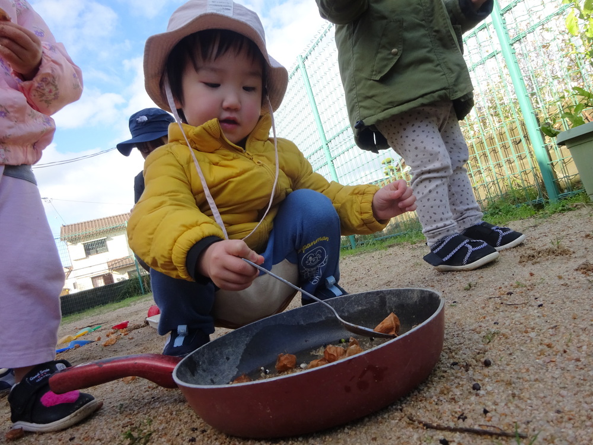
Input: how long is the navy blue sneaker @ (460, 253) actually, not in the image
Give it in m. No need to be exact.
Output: 0.13
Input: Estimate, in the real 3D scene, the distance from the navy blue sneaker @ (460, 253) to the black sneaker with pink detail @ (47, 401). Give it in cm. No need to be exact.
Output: 69
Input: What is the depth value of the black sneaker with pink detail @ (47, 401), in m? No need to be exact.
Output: 0.69
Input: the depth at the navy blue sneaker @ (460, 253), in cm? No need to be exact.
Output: 98
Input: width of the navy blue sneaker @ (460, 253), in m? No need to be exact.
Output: 0.07
